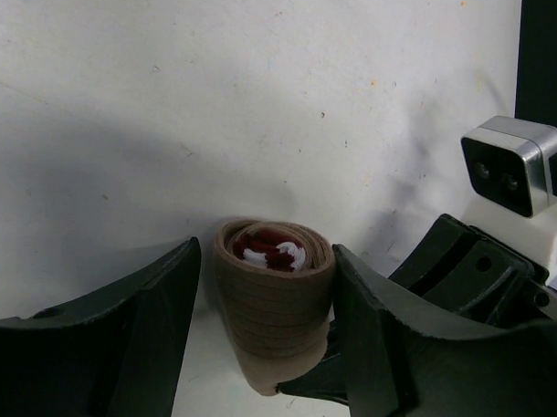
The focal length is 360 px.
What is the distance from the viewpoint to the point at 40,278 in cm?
11.8

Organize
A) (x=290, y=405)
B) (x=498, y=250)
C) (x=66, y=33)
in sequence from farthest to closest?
(x=290, y=405), (x=498, y=250), (x=66, y=33)

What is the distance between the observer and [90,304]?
8.1cm

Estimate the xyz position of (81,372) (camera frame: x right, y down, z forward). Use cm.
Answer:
(-3.4, 2.9, 6.2)

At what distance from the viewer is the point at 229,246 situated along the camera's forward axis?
140 mm

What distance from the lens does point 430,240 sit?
0.636 ft

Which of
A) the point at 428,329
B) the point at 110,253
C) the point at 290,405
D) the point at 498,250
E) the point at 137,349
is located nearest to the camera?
the point at 428,329

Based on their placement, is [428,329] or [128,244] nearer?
[428,329]

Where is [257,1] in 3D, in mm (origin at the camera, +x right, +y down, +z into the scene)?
(-9, -84, 144)

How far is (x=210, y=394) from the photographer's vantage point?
18.1cm

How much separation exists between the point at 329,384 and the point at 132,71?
16.4 cm

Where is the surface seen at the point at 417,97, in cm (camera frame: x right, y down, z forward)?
(9.2, -7.4, 23.6)

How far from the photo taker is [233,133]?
15.2 cm

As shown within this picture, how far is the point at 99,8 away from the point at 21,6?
21 mm

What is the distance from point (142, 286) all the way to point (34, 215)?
0.05 m

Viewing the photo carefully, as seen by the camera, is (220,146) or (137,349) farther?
(220,146)

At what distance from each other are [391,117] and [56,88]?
0.18m

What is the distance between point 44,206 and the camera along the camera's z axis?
0.373 ft

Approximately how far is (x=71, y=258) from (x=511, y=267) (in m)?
0.18

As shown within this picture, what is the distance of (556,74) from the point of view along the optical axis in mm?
313

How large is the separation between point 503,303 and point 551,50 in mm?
267

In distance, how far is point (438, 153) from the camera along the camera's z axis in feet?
0.90

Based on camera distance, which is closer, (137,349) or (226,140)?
(137,349)
